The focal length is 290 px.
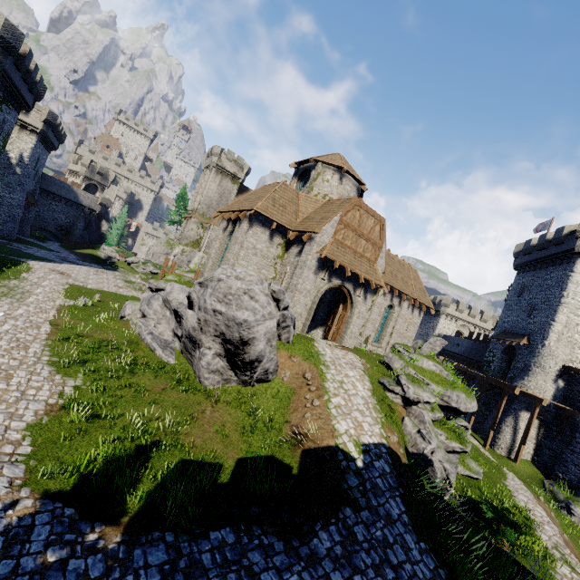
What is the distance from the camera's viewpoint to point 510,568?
30.2 feet

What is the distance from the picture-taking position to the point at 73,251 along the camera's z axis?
47.3 m

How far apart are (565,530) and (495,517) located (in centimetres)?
1056

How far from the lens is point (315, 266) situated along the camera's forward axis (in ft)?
56.7

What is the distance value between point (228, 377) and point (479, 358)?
40.8 m

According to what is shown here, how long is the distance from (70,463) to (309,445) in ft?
23.2

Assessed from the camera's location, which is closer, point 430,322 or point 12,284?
point 12,284

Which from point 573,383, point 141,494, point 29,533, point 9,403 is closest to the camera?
point 29,533

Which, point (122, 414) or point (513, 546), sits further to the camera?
point (513, 546)

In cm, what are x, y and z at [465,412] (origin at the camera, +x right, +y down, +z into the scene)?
(1073, 752, 1775)

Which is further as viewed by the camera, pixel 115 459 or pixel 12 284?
pixel 12 284

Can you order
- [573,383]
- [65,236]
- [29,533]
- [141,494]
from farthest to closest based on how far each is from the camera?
[65,236] > [573,383] > [141,494] > [29,533]

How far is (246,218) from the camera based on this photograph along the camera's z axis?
18297 millimetres

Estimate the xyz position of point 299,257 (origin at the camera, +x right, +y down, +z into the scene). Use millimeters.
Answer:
(596, -2014, 18156)

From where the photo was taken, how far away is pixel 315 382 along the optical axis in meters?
13.3

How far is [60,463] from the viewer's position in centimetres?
750

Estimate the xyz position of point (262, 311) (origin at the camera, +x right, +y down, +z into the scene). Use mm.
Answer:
(-1121, 863, 11758)

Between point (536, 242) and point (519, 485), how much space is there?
27491mm

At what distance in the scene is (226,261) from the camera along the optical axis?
18781mm

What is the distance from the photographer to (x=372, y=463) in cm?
1004

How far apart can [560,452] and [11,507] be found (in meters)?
34.3

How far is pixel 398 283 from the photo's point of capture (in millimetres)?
26359

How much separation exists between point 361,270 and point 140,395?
13.7 meters
